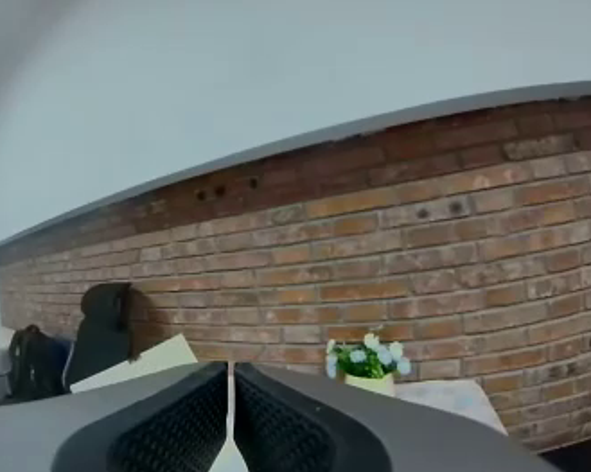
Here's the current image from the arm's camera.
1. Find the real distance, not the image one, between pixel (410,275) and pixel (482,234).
21.2 centimeters
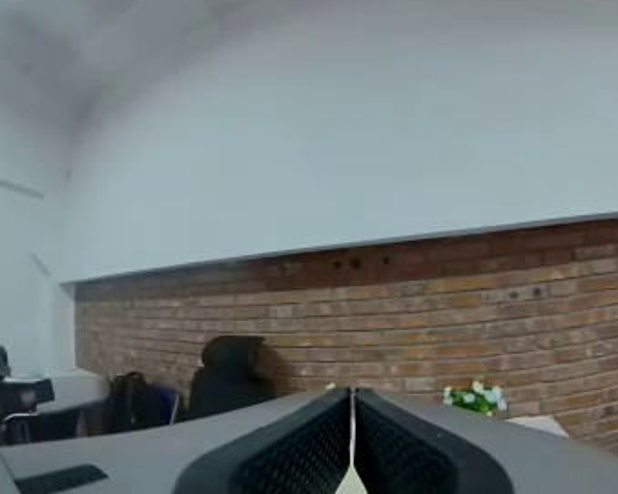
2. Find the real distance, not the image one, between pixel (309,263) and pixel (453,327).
61.4 centimeters
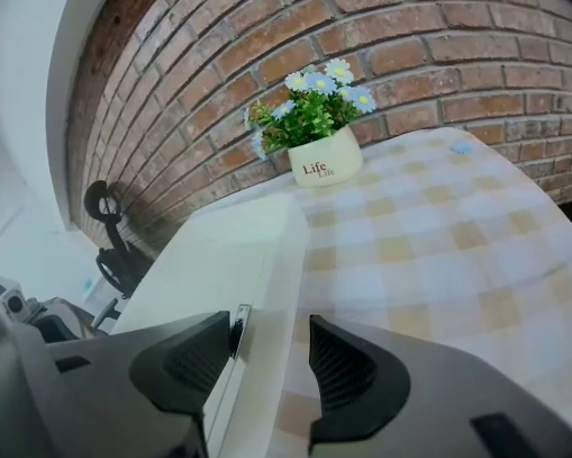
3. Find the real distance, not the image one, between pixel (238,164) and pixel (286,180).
13.5 centimeters
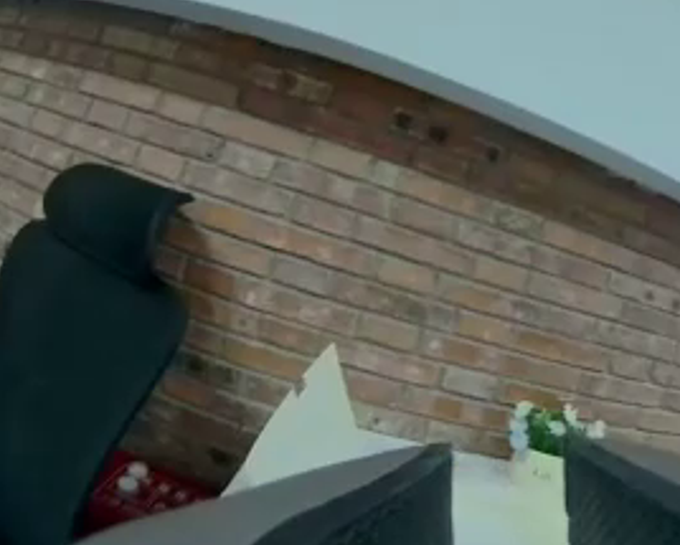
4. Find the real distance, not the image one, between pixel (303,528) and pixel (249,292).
73.4 centimeters
